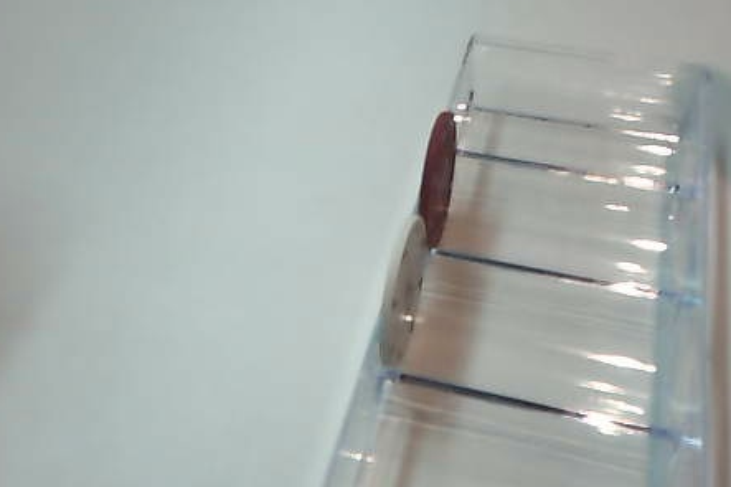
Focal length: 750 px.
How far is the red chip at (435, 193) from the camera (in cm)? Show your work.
Real span: about 3.6 cm
Edges: (428, 243), (447, 110)
Span in pixels = sqrt((447 - 428)^2 + (243 - 110)^2) = 134 px
Distance from the camera = focal length * real span / span in pixels = 750 * 3.6 / 134 = 20.1 cm
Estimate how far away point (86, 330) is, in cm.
20.6
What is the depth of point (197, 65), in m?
0.276
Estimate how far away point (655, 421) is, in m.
0.186
